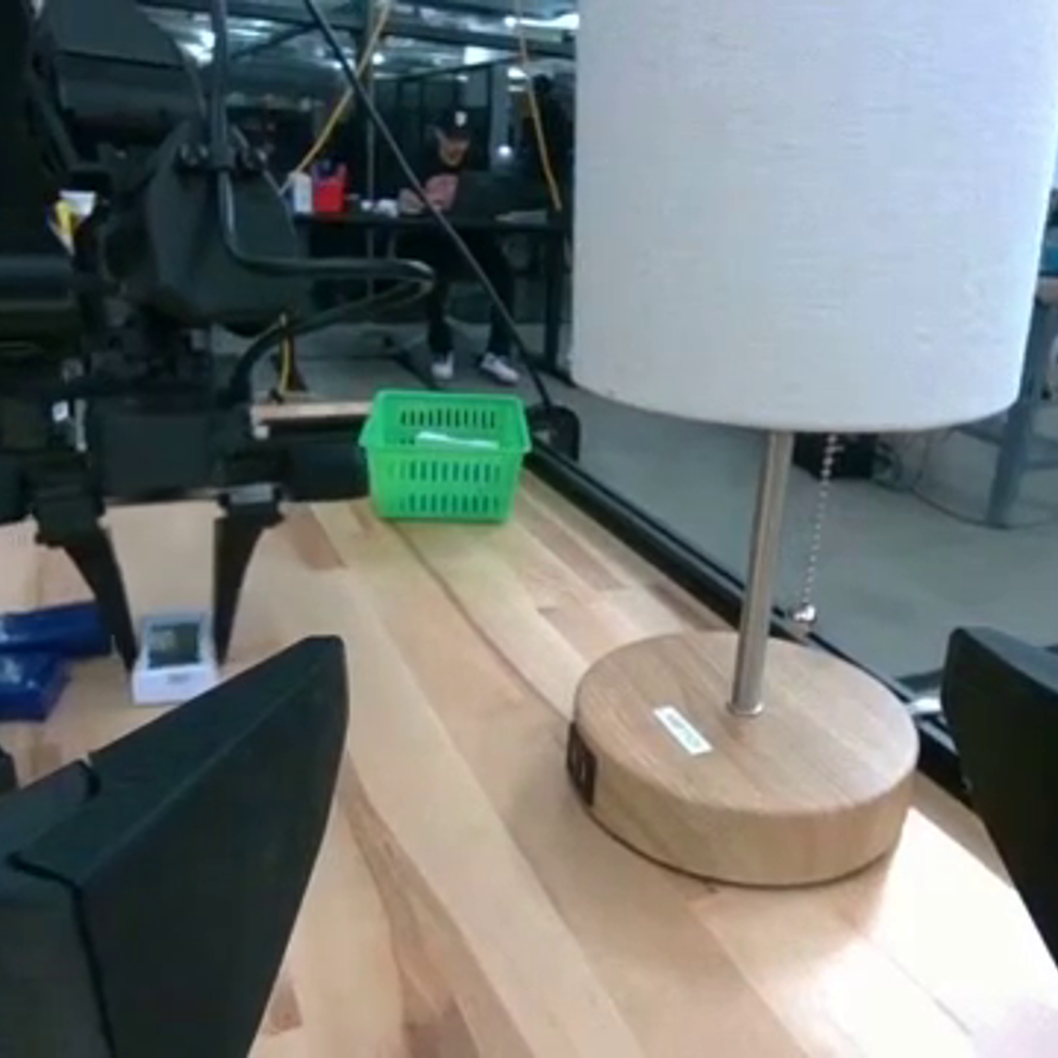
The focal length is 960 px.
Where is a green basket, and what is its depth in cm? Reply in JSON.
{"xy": [439, 480], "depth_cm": 64.4}
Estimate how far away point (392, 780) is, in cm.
38.8
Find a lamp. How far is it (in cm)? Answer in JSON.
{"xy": [815, 136], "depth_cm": 25.2}
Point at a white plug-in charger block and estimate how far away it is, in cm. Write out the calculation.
Location: (177, 665)
Endpoints: (139, 658), (216, 658)
Size in pixels = 216 - 139 = 77 px
Real size ≈ 3.4 cm
Depth = focal length * real size / size in pixels = 960 * 3.4 / 77 = 42.4 cm
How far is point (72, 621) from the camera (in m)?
0.457
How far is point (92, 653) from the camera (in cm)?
45.5
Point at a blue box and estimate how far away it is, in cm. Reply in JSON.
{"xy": [7, 686], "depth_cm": 40.0}
